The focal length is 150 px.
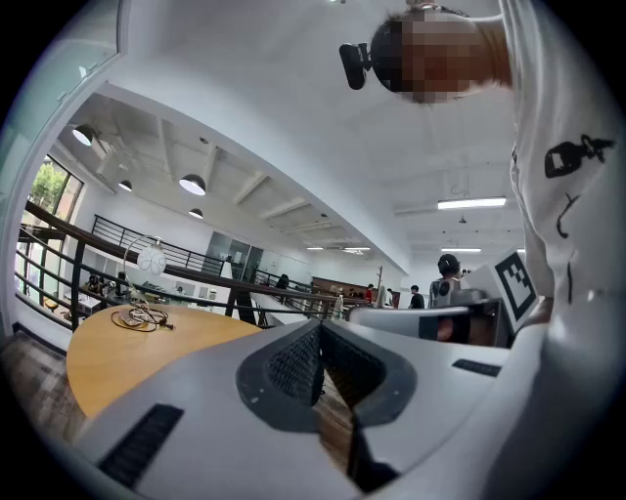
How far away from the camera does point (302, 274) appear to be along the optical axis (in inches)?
260.00

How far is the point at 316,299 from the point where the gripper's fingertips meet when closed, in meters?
1.858

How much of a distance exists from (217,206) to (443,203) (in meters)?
6.854

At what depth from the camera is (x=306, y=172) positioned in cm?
168.3

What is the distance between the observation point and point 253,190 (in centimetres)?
460.4

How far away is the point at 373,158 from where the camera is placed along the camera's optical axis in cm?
237.1

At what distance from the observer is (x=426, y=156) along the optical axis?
195.2 cm

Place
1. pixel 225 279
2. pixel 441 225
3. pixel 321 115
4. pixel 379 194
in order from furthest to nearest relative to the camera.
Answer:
pixel 441 225 → pixel 379 194 → pixel 321 115 → pixel 225 279

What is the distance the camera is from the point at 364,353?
61 mm

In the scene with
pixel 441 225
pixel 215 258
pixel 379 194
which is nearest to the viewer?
pixel 379 194

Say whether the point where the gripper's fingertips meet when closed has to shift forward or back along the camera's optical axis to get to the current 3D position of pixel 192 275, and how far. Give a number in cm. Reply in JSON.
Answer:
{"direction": "forward", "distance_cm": 82.1}

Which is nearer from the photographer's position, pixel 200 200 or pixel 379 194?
pixel 379 194

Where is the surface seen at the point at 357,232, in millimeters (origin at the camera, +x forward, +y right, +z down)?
(2590, 734, -281)

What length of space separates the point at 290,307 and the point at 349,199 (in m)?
3.922

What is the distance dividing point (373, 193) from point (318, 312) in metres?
2.636

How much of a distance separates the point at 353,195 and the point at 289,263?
4.865 meters

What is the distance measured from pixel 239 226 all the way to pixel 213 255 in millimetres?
1603

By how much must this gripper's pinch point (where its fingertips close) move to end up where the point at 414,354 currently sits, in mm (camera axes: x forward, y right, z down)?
(-60, 35, -6)

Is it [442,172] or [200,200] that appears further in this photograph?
[200,200]

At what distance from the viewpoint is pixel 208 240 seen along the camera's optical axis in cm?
496.3

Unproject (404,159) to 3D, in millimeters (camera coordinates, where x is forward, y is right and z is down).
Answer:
(2183, 1582, -1611)

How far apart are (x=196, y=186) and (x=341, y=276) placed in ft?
19.412

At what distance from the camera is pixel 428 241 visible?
4.640 m

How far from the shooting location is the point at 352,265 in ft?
20.785

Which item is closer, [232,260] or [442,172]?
[442,172]

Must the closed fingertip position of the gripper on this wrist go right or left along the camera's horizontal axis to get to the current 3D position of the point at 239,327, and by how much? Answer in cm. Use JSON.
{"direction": "left", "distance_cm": 51.8}

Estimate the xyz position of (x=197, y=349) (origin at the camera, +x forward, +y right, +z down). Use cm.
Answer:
(44.9, -51.4, 43.4)
